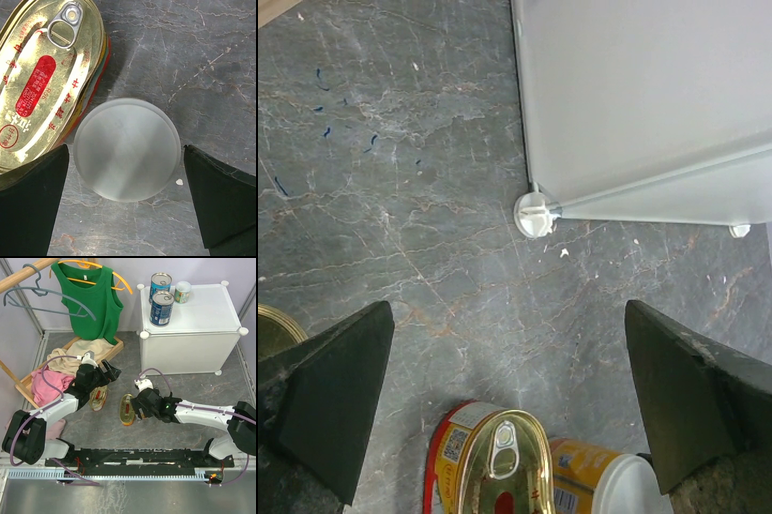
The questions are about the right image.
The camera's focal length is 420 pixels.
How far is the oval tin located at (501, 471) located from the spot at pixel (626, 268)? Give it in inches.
The distance is about 9.4 in.

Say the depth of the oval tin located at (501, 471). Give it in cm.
24.4 cm or so.

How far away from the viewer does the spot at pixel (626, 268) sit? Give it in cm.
I'd estimate 41.6 cm.

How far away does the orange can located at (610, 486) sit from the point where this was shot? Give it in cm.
About 25.6 cm.

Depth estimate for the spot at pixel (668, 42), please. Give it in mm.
The camera is 244 mm from the spot at pixel (668, 42).

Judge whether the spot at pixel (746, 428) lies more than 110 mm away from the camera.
nope

